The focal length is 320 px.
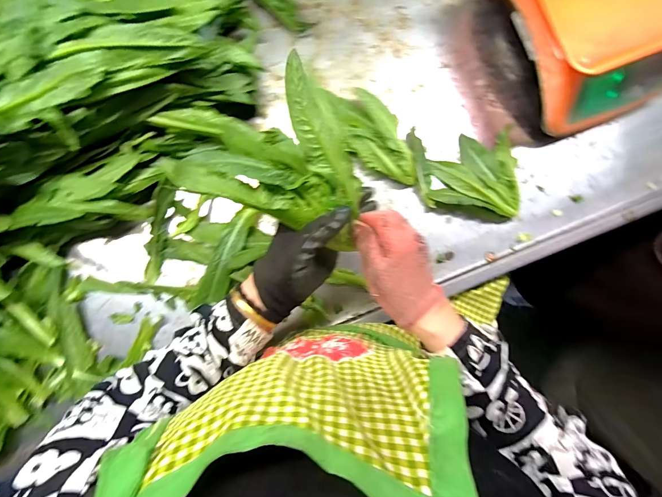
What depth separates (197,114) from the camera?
1.385ft

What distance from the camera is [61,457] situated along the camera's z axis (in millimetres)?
244

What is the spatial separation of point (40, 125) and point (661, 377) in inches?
56.41

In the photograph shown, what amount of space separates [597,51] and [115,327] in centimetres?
77.5

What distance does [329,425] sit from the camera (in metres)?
0.201

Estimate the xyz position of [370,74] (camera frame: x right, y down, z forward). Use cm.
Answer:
(6.4, -27.9, 50.9)

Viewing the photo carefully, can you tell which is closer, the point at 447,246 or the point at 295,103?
the point at 295,103

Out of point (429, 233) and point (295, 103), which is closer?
point (295, 103)

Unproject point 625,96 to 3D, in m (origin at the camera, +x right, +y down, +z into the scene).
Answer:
(0.458, -0.235, 0.491)

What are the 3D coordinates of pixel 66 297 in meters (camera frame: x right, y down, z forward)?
(-0.382, 0.071, 0.459)

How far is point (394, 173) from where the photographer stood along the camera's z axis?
1.583 ft

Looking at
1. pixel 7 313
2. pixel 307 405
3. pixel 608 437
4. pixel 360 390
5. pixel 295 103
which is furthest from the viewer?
pixel 608 437

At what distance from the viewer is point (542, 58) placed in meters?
0.461

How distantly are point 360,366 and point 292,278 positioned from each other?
0.349 feet

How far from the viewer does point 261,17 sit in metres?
0.505

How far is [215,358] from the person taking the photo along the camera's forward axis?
31.0 cm

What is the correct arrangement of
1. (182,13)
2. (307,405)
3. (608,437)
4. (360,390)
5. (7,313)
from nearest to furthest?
(307,405) → (360,390) → (182,13) → (7,313) → (608,437)

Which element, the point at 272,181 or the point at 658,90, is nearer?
the point at 272,181

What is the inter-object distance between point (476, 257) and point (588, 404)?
103.1cm

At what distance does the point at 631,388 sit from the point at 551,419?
1.002 m

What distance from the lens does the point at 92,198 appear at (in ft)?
1.350

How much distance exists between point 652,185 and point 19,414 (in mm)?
1026

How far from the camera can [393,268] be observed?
30.9 cm
